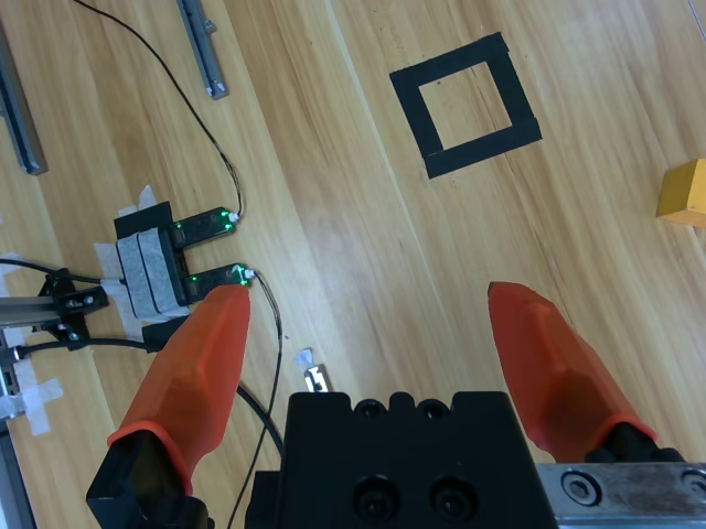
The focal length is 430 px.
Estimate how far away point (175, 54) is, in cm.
40.0
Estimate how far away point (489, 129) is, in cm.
37.4
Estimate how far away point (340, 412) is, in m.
0.08
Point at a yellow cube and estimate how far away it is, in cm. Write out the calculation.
Pixel: (682, 198)
Edges: (681, 165), (681, 223)
Size in the image = 223 - 165 = 58 px
Physical size ≈ 4.5 cm
Depth = focal length · physical size / size in the image = 430 · 4.5 / 58 = 33.4 cm
